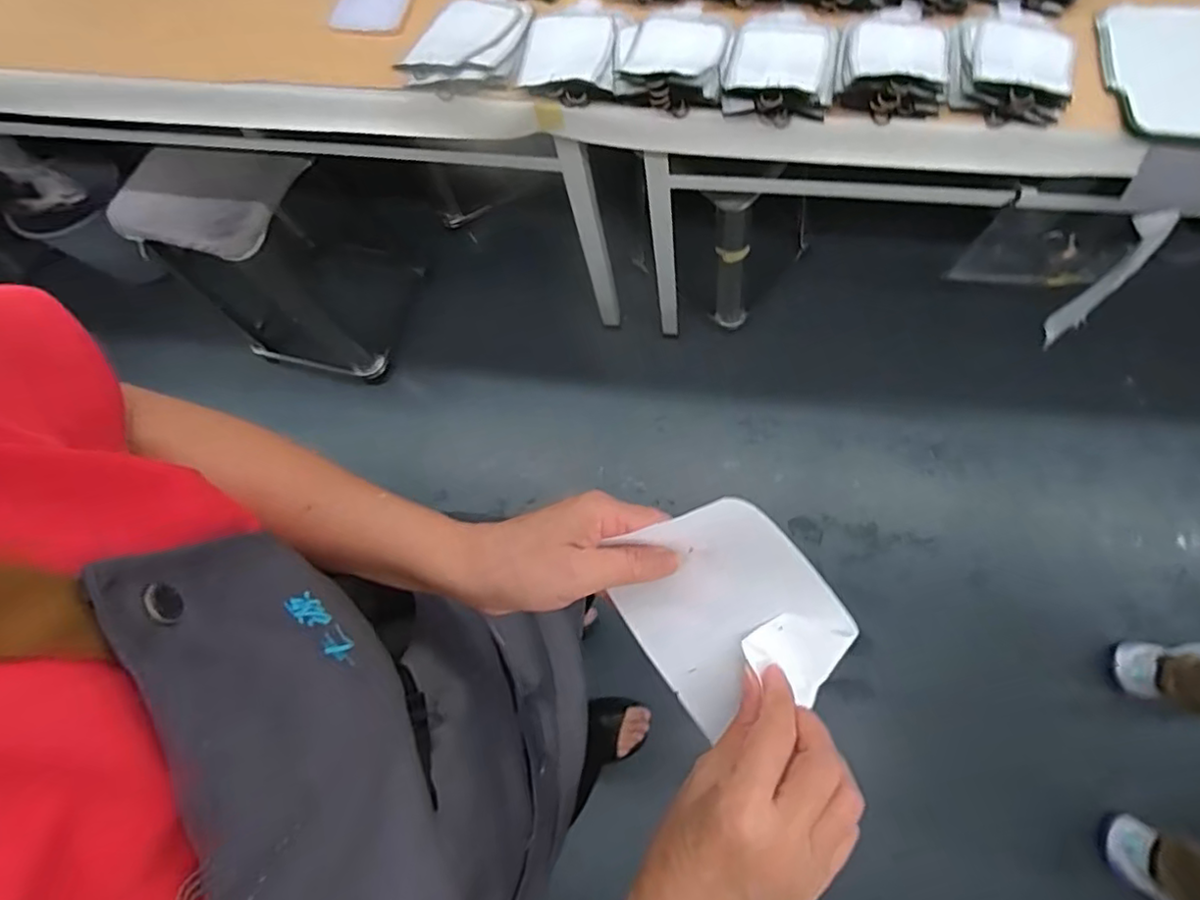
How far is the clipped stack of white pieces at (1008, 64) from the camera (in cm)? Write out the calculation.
Edge pixels: (955, 68), (1075, 68)
Actual size ≈ 16.1 cm
Size in the image = 1075 - 955 = 120 px
Focal length ≈ 610 px
Depth = focal length × actual size / size in the image = 610 × 16.1 / 120 = 81.8 cm
